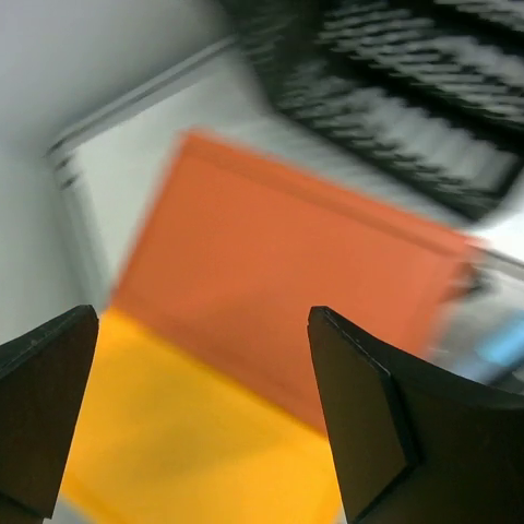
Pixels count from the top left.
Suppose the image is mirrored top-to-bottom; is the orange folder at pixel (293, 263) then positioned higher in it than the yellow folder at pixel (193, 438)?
no

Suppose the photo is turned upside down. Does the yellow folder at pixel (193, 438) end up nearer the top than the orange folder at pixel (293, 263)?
yes

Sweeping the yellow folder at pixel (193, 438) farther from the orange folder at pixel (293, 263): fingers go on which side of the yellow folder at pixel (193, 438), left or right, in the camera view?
right

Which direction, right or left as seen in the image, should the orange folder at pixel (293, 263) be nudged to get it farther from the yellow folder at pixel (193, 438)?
right

